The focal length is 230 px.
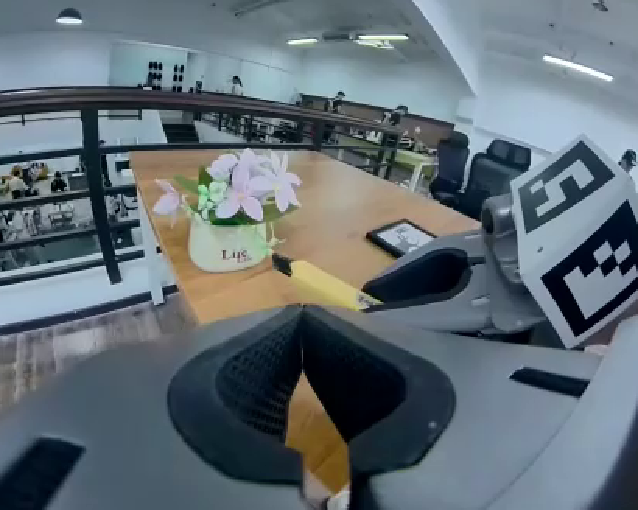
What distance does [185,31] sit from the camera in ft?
10.427

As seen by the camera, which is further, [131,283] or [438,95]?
[438,95]

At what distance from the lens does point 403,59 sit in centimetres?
411.4

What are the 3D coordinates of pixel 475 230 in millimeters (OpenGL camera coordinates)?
(131, 14, -182)

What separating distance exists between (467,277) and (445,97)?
586.2cm

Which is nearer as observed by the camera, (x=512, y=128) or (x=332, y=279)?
(x=332, y=279)

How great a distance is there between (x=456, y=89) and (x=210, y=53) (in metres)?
5.828

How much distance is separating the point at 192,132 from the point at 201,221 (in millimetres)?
5681

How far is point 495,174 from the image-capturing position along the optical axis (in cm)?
158.0

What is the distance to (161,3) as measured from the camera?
7.578 ft

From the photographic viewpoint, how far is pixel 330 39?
4.078 meters

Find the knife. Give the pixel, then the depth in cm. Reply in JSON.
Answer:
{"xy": [326, 289], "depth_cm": 19.4}

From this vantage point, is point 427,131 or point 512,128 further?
point 427,131

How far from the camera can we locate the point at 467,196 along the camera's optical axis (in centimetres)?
177.5

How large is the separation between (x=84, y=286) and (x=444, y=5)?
4.013 metres

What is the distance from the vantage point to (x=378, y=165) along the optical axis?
100.10 inches

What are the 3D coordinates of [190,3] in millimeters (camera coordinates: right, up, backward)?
(-2658, 5076, -2641)

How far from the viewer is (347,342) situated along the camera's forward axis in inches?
3.41
